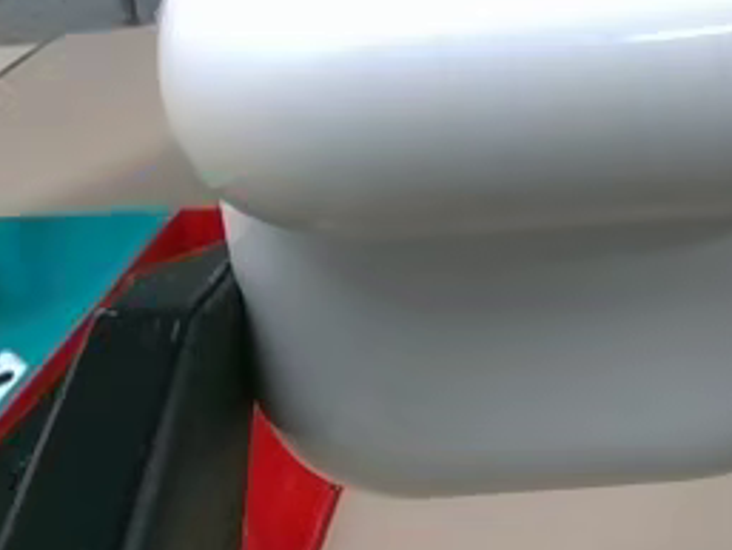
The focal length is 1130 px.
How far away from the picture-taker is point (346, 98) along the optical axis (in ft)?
0.226

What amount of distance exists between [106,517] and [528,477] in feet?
0.123

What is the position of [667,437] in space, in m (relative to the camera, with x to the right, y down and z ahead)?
(0.023, 0.012, 0.086)

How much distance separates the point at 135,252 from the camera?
354 millimetres

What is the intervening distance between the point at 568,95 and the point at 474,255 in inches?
0.70

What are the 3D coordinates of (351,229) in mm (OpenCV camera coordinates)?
(-1, -3, 76)

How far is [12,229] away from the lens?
37.5 centimetres

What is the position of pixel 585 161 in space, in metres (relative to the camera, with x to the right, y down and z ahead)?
(0.014, -0.007, 0.069)

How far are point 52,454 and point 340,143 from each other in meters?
0.026

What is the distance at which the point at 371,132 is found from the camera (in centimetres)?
6.9

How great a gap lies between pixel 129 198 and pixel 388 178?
0.402 metres

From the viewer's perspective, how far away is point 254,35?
70 millimetres

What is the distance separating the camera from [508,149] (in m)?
0.069

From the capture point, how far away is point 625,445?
0.285 ft

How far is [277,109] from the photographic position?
7.0 centimetres

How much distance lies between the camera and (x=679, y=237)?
7.9 cm
